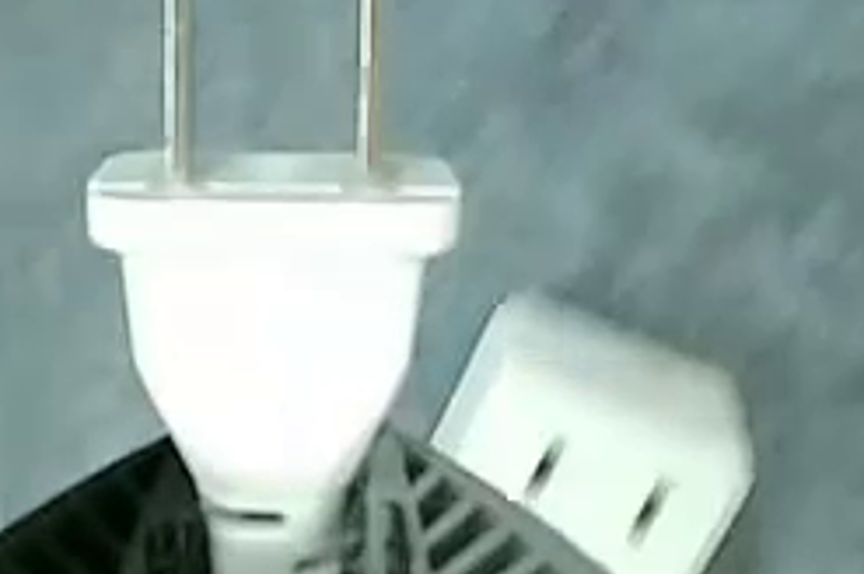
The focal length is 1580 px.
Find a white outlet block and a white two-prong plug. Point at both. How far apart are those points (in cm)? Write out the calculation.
White outlet block: at (582, 421), depth ~ 17.0 cm
White two-prong plug: at (271, 267), depth ~ 10.9 cm
Offset across the image ~ 3.7 cm
Depth offset = 17.0 - 10.9 = 6.1 cm
Distance = sqrt(offset across the image**2 + depth offset**2) = sqrt(3.7**2 + 6.1**2) = 7.1 cm
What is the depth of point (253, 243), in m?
0.108
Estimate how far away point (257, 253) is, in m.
0.108
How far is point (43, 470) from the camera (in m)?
0.191
